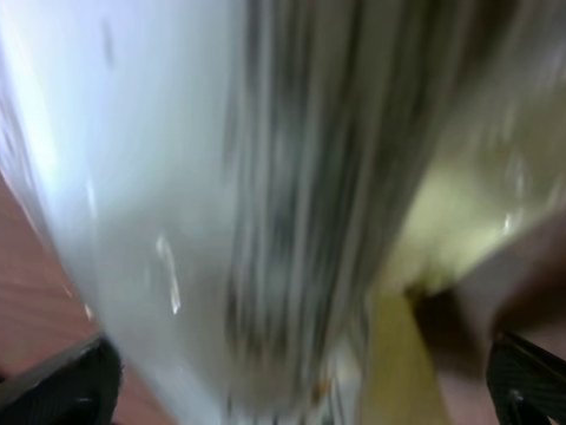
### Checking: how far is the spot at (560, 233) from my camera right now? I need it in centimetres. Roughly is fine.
7 cm

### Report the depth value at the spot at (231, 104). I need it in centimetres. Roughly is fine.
8 cm

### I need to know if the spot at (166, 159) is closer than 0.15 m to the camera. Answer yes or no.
yes

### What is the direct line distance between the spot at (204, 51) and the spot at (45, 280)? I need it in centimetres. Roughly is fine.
15 cm

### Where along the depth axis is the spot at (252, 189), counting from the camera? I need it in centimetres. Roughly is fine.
9 cm

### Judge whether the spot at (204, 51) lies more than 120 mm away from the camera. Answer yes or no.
no

